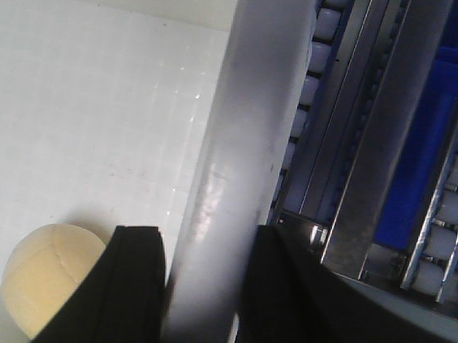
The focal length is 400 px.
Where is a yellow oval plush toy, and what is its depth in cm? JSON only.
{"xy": [53, 277], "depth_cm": 25.1}
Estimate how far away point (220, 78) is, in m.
0.09
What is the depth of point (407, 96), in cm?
36.3
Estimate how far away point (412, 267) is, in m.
0.38
